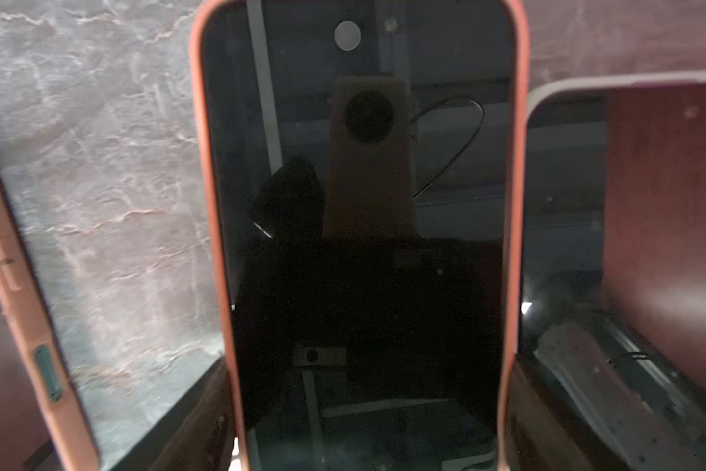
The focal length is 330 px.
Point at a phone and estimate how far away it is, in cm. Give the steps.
Location: (411, 204)
Edge pixels: (211, 231), (520, 227)
Apparent size = sqrt((520 - 211)^2 + (231 - 227)^2) = 309 px
Actual size: about 7.5 cm
Depth = focal length * actual size / apparent size = 330 * 7.5 / 309 = 8.0 cm
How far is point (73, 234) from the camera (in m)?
0.12
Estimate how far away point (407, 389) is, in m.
0.09
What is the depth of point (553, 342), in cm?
10.0
